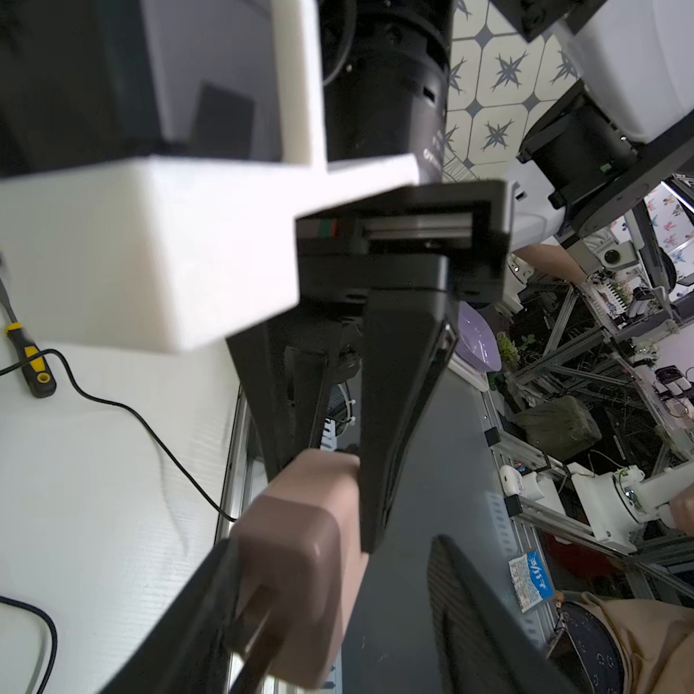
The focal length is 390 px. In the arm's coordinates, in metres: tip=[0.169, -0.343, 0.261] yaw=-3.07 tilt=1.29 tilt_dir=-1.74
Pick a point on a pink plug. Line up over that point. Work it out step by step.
Pink plug: at (297, 559)
Where the gripper would land: (336, 558)
Error right in the image ≈ -0.012 m
Error up in the image ≈ -0.002 m
Image right, in the arm's axes = (cos(yaw), sin(yaw)) = (cos(-3.07), sin(-3.07)) = (-0.997, -0.072)
Image up, in the arm's axes = (-sin(yaw), cos(yaw)) = (0.072, -0.997)
Move = error right × image right + error up × image up = -0.012 × (-0.997, -0.072) + (-0.002) × (0.072, -0.997) = (0.012, 0.003) m
Goal = tip + move = (0.169, -0.343) + (0.012, 0.003) = (0.181, -0.340) m
Length of the move = √(0.012² + 0.003²) = 0.012 m
Lined up before moving (within 0.02 m)? 0.012 < 0.02, so yes
